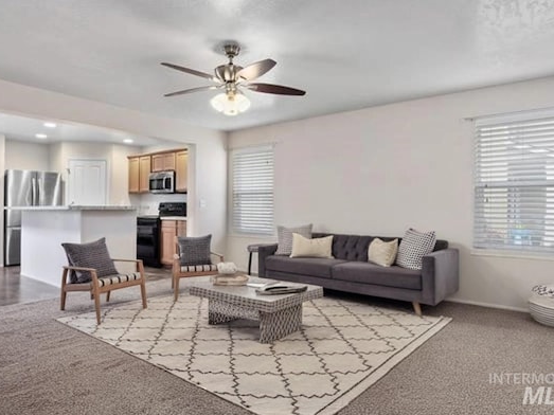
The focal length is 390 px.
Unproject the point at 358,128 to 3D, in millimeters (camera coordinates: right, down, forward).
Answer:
(1147, -1109, 5431)

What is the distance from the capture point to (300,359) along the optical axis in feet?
9.36

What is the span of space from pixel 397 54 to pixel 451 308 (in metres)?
2.79

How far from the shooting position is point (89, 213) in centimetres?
511

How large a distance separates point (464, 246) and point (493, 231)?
35 centimetres

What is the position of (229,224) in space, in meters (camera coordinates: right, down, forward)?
(-0.87, 0.32, 7.00)

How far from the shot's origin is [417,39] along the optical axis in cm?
318

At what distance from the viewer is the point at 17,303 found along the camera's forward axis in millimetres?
4358

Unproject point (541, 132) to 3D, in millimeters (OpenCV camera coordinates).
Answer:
(2805, -791, 4101)

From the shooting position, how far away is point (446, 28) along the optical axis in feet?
9.74

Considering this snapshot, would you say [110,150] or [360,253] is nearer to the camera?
[360,253]

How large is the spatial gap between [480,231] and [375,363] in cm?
250

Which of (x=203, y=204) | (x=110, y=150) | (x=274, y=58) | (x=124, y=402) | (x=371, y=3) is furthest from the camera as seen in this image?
(x=110, y=150)

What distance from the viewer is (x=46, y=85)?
14.2ft

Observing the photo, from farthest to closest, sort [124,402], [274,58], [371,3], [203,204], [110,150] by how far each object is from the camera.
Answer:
1. [110,150]
2. [203,204]
3. [274,58]
4. [371,3]
5. [124,402]

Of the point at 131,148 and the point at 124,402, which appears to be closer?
the point at 124,402

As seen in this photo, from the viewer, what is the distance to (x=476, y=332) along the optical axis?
347 centimetres

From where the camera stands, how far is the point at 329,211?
5737mm

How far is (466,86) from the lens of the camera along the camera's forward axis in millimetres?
4366

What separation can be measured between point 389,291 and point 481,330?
3.06 feet

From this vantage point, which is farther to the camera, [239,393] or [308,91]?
[308,91]

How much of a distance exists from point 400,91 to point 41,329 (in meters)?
4.50

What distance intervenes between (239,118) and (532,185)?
3.94m
